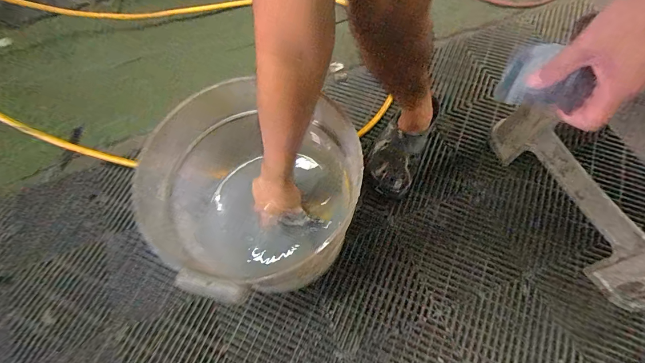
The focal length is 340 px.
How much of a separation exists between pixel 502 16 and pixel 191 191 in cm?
98.9

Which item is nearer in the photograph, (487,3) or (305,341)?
(305,341)

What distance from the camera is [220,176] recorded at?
0.644 metres

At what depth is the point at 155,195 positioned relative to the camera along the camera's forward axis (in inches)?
19.63

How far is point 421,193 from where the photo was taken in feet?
2.462

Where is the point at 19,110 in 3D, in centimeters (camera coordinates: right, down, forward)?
(-76.5, -17.9, 85.1)

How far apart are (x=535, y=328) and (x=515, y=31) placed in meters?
0.799

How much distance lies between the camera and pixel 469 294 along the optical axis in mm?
654

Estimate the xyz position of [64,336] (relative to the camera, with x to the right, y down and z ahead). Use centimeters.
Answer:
(-48.6, 29.2, 63.6)

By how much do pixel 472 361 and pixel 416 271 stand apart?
0.178 meters

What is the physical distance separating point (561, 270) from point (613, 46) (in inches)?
20.50

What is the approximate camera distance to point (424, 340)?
620 millimetres

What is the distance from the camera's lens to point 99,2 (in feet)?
3.600

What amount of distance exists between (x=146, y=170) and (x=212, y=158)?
134 mm

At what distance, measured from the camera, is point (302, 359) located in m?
0.617

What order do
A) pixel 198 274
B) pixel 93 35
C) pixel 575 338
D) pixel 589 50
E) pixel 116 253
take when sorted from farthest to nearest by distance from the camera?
pixel 93 35 → pixel 116 253 → pixel 575 338 → pixel 198 274 → pixel 589 50

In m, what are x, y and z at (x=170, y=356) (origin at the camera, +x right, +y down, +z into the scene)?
(-0.284, 0.326, 0.628)

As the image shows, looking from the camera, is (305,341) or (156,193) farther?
(305,341)

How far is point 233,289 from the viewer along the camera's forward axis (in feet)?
1.321

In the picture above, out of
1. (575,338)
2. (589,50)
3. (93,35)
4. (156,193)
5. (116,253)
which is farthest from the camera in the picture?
(93,35)

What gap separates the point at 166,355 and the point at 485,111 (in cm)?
87.1

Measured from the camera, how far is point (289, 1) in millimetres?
280
